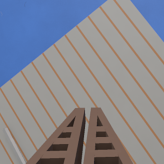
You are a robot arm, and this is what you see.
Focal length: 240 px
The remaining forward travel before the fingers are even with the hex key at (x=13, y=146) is ten centimetres.
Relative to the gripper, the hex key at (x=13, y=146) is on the left.
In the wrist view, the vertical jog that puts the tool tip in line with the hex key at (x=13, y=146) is ten centimetres down.
